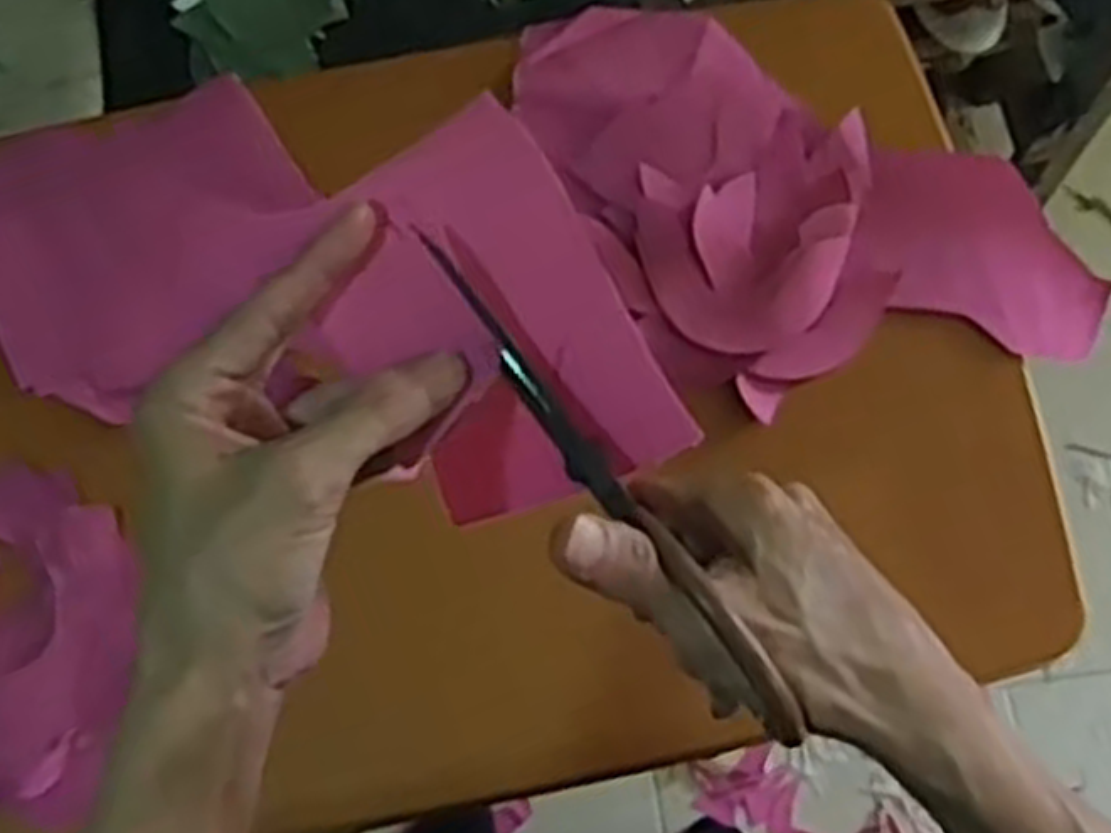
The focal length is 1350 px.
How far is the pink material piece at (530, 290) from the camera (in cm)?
44.3
